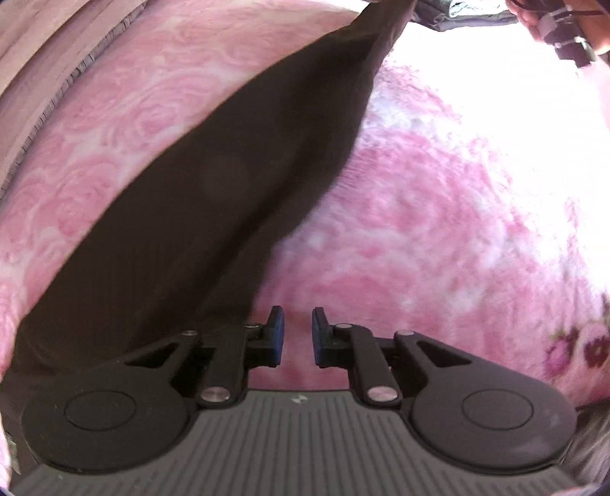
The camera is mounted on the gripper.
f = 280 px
> Say whether the dark brown garment at column 228, row 190 sits closer to the lens than the spot at pixel column 187, row 425 does.
nope
> How far away from the viewer does the pink rose-patterned blanket at column 419, row 228 sit? (in cm)
The camera is 18.9cm from the pink rose-patterned blanket at column 419, row 228.
> Give me the range from the camera to the spot at pixel column 395, row 240. (in cm)
Close to 18.8cm.
